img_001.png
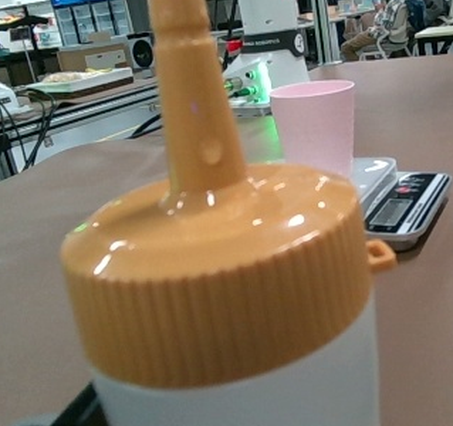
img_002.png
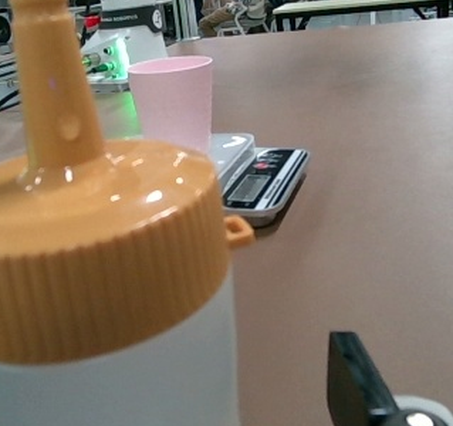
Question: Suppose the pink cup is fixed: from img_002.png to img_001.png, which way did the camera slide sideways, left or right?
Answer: Left

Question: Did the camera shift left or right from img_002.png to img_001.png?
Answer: Left

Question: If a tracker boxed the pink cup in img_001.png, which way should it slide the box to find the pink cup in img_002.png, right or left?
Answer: Left

